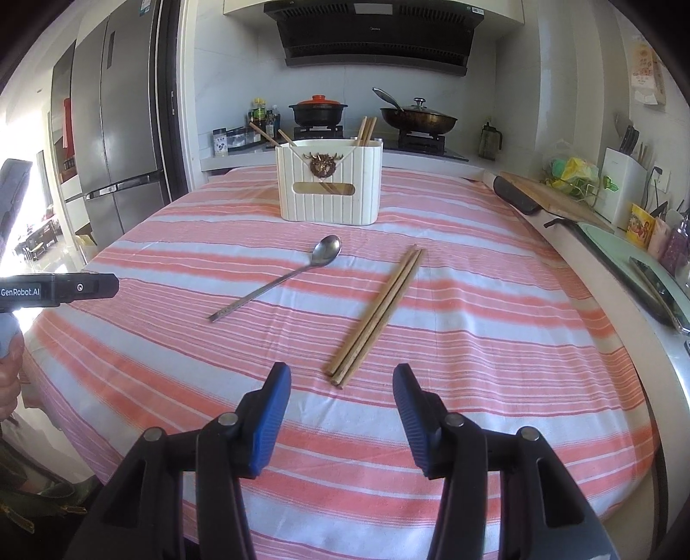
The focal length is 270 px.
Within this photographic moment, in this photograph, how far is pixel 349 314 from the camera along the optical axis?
243 millimetres

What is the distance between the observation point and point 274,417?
0.087 metres

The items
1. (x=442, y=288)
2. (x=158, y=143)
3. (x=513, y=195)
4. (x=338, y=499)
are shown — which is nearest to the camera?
(x=338, y=499)

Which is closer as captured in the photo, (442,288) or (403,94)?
(442,288)

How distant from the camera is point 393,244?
0.353m

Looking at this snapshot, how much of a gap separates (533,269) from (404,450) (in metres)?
0.329

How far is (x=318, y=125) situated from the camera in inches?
36.66

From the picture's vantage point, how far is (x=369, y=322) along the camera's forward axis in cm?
23.3

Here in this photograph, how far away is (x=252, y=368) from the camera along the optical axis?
0.627 ft

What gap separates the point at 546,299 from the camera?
0.259m

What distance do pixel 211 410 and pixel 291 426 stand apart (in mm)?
59

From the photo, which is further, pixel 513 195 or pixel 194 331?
pixel 513 195

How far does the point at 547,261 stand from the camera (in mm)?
336

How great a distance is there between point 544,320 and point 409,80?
1.328 metres

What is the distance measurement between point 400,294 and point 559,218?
371 millimetres

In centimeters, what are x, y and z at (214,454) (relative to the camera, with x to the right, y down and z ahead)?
(-3.5, 4.4, 5.8)

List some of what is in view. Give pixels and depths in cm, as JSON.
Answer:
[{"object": "white holder", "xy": [330, 190], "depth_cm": 37.3}, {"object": "chopsticks", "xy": [375, 315], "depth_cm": 24.0}]

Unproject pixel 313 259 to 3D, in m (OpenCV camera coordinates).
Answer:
(-0.032, -0.045, 0.313)
